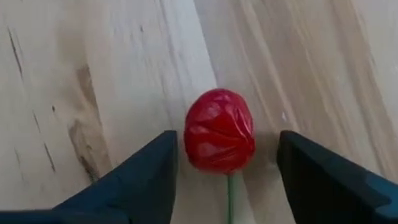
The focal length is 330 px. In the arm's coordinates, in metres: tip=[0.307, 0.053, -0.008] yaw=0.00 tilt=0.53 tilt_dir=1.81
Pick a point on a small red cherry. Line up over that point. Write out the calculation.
Small red cherry: pixel (219, 129)
Where the gripper would land: (232, 144)
Offset right in the image ≈ -0.003 m
Offset up in the image ≈ 0.004 m
Image right, in the arm's axes = (cos(yaw), sin(yaw)) = (cos(0.00), sin(0.00)) = (1.000, 0.000)
Image up, in the arm's axes = (-sin(yaw), cos(yaw)) = (0.000, 1.000)
Move = offset right * image right + offset up * image up = -0.003 * (1.000, 0.000) + 0.004 * (0.000, 1.000) = (-0.003, 0.004) m
Target = tip + move = (0.307, 0.053) + (-0.003, 0.004) = (0.304, 0.057) m
Distance to move = sqrt((-0.003)^2 + 0.004^2) = 0.005 m
Lined up to begin with (within 0.02 m)? 0.005 < 0.02, so yes
